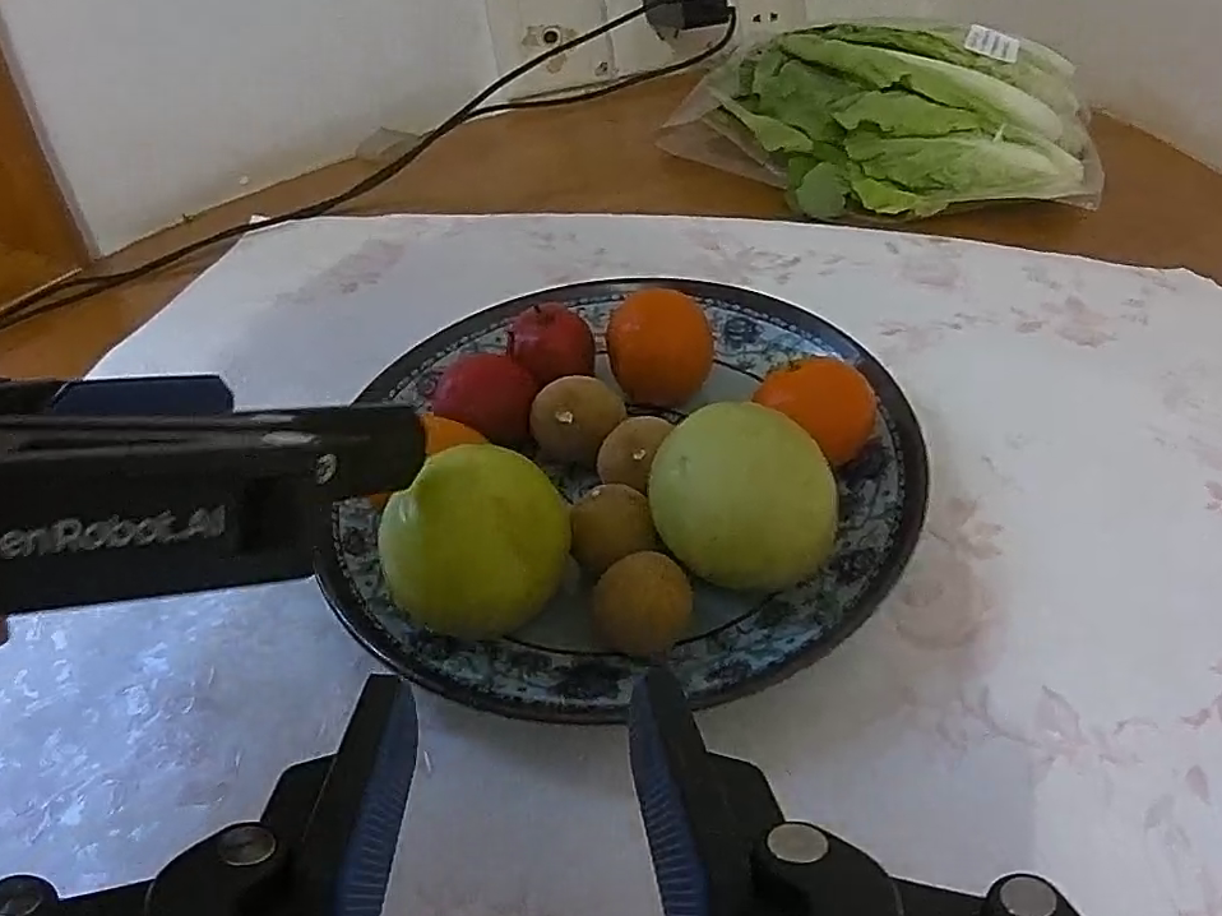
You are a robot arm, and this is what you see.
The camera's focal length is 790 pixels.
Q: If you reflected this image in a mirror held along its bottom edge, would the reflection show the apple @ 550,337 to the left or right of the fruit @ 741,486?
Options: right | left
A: left
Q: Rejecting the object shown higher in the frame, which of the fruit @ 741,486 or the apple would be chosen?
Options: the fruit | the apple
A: the fruit
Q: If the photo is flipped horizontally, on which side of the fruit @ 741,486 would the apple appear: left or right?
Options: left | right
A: right
